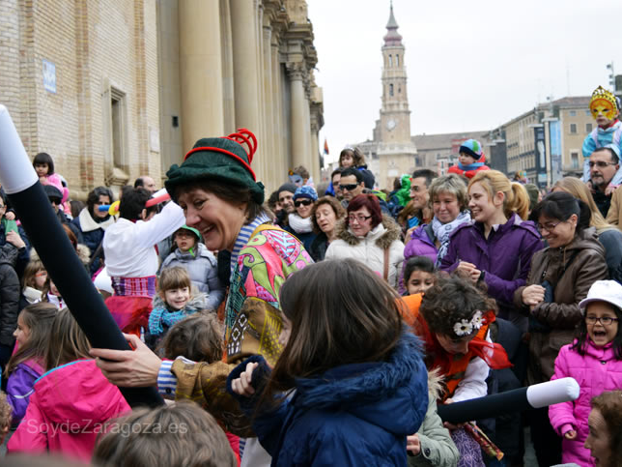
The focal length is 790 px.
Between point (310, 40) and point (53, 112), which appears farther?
point (310, 40)

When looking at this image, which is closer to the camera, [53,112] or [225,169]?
[225,169]

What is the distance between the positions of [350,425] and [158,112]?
19.6 meters

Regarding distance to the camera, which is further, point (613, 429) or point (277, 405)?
point (613, 429)

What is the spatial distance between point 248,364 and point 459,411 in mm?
807

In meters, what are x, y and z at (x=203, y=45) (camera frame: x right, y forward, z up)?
(-2.67, 19.51, 4.64)

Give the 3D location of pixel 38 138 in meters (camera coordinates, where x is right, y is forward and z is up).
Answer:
(-4.72, 13.65, 1.64)

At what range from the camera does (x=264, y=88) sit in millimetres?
33907

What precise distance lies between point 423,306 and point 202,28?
16187 millimetres

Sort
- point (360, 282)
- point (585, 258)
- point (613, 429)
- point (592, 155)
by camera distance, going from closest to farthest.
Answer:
point (360, 282), point (613, 429), point (585, 258), point (592, 155)

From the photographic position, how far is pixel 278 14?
3918 cm

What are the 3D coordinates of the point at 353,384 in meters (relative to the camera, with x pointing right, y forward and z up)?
(0.14, 2.49, -0.48)

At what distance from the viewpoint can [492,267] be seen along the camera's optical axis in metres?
6.60

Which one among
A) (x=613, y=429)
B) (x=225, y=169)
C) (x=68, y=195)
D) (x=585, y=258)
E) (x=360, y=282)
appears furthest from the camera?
(x=68, y=195)

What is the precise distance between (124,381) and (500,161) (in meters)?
58.7

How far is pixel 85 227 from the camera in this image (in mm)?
10575

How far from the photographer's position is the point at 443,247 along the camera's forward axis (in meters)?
7.30

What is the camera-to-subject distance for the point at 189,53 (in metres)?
19.6

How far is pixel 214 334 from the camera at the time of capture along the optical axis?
4.40 m

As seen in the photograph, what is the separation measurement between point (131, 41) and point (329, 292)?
1797 centimetres

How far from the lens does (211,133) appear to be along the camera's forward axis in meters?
19.5

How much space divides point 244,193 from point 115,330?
151 cm

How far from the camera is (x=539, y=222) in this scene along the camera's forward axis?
611cm
